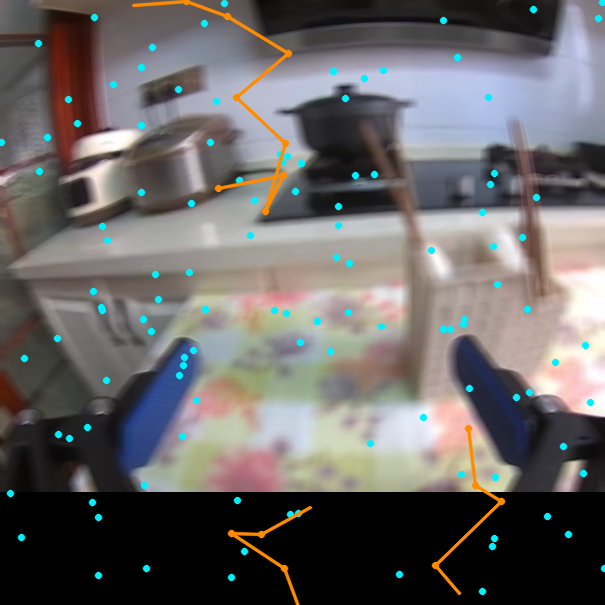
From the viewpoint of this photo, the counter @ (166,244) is 0.494 m away.
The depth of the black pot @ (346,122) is 0.552 m.
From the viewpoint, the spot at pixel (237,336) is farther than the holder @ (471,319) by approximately 0.195 m.
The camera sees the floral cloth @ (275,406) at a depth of 0.285 m.
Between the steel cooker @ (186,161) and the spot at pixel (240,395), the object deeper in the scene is the steel cooker @ (186,161).
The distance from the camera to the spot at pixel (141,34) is 0.831 m.
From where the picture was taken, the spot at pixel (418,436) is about 0.222 m away.
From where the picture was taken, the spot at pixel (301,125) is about 0.618 m away.
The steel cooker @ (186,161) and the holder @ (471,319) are 0.634 m apart.
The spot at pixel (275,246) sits 0.429 m from the camera.
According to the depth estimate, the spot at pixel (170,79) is 0.895 m from the camera.
